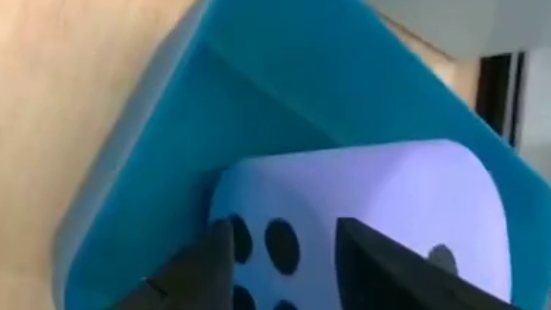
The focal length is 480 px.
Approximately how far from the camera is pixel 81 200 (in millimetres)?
155

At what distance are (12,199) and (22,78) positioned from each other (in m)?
0.04

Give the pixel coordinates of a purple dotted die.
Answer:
(410,226)

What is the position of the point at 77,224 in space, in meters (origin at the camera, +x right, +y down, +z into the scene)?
(-0.063, 0.022, 0.146)

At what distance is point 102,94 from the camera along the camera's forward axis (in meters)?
0.17

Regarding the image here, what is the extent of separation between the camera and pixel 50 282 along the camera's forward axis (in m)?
0.15

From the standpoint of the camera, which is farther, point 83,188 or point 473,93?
point 473,93

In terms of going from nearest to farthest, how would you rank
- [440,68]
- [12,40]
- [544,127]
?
[12,40] → [440,68] → [544,127]

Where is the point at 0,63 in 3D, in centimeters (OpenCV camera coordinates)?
(-9.1, -3.0, 15.0)

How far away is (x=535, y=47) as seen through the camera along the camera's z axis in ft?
0.83

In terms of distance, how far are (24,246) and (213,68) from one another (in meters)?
0.10

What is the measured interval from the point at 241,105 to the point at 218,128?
0.02 meters

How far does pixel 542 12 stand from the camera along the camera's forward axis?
21.9cm

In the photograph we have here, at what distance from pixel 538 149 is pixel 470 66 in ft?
6.46

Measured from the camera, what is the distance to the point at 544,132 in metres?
2.06

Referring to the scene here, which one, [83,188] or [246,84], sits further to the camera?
[246,84]

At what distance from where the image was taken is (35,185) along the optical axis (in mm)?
154

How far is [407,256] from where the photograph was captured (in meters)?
0.09

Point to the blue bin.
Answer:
[147,138]
